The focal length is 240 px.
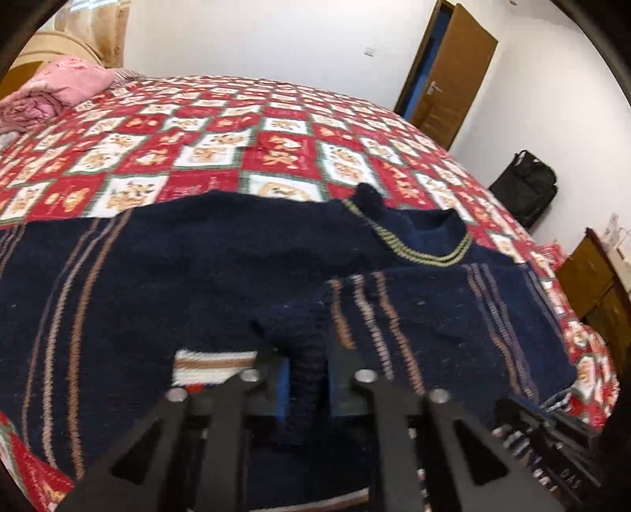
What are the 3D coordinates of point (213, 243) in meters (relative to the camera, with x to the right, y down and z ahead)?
(-0.060, -0.016, 0.144)

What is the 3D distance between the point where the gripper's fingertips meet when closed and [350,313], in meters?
0.027

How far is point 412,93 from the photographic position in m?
1.729

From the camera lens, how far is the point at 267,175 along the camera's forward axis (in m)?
0.246

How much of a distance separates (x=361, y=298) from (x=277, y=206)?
89mm

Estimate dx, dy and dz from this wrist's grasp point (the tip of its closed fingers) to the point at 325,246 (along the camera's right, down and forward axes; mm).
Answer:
(12, -50, 29)

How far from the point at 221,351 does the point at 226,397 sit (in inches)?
1.77

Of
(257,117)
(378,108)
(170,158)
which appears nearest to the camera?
(170,158)

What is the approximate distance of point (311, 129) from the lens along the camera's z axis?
0.390 meters

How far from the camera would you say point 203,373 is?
99mm

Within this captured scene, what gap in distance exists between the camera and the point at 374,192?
0.203 m

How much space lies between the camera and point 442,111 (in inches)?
64.32

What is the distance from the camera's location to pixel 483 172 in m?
1.841

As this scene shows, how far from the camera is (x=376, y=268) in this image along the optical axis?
0.547 feet

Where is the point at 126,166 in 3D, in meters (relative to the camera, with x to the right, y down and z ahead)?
(-0.225, -0.126, 0.214)

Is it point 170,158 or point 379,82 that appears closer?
point 170,158

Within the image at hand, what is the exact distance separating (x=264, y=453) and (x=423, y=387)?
0.304 feet

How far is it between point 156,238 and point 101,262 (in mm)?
43

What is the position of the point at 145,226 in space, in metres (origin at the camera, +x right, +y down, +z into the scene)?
(-0.116, -0.031, 0.142)

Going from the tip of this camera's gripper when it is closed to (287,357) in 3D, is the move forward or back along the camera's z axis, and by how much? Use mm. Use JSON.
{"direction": "back", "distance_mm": 35}

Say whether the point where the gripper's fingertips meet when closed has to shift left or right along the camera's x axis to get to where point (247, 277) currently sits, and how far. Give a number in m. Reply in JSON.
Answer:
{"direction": "left", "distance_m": 0.035}

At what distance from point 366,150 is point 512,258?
30.9cm

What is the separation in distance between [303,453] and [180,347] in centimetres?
7.6

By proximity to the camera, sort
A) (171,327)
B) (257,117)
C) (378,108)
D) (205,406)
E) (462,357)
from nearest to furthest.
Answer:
(205,406), (171,327), (462,357), (257,117), (378,108)

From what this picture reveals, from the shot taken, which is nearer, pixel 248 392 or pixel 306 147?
pixel 248 392

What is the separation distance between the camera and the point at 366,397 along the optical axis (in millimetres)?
71

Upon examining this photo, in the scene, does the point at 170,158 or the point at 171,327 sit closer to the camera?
the point at 171,327
